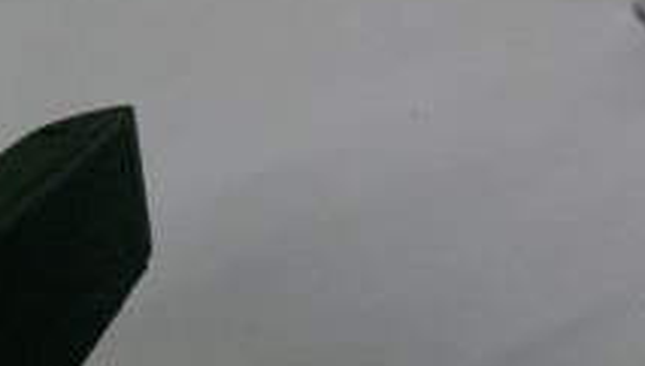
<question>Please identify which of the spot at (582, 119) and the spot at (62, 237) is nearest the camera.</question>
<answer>the spot at (62, 237)</answer>
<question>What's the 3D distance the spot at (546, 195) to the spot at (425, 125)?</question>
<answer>approx. 1.6 inches</answer>
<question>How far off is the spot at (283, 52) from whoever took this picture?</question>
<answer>approx. 7.9 inches</answer>
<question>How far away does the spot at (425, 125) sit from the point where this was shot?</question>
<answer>approx. 7.4 inches</answer>
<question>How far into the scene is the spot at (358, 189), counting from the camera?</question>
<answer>approx. 7.0 inches</answer>
